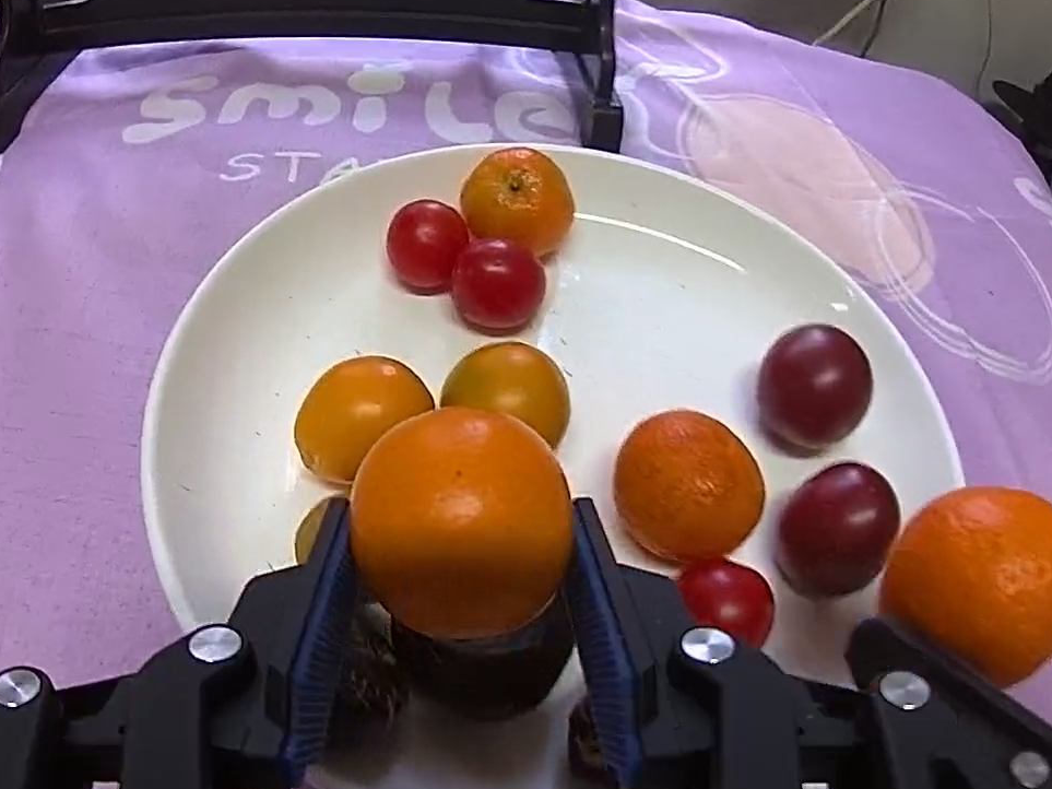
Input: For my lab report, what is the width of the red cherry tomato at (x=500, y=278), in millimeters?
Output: 31 mm
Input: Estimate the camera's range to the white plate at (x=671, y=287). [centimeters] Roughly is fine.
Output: 26 cm
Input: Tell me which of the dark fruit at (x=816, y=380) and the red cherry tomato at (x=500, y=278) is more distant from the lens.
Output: the red cherry tomato
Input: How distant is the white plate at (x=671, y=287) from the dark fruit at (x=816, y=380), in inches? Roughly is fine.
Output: 3 in
